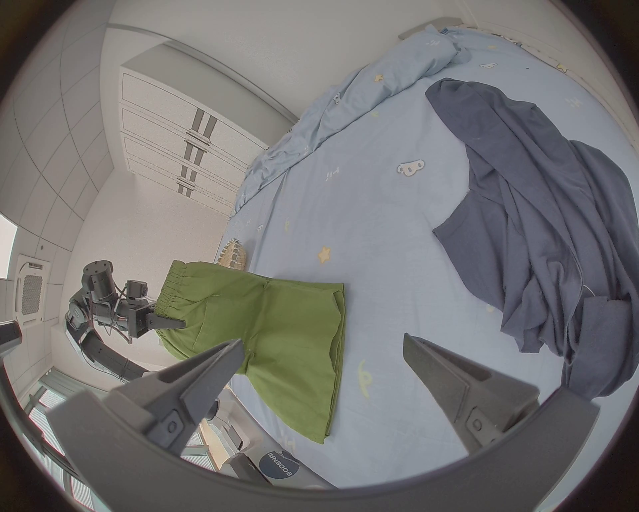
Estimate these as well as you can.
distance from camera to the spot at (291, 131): 0.940 meters
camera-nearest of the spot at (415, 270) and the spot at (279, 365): The spot at (415, 270)
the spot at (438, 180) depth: 0.226 meters
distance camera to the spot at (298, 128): 0.703 meters
